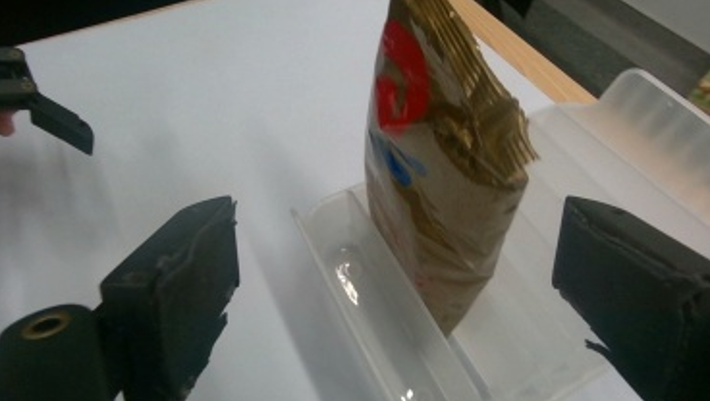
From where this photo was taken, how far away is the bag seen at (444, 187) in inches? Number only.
5.4
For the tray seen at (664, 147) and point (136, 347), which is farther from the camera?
tray seen at (664, 147)
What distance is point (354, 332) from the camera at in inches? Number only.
10.1
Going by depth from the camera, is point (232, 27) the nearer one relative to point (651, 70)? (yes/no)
yes
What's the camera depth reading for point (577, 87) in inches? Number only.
16.1
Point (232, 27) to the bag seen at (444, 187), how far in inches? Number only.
14.3
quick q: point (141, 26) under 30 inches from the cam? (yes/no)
yes
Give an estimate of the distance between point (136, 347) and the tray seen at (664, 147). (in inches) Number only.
11.8
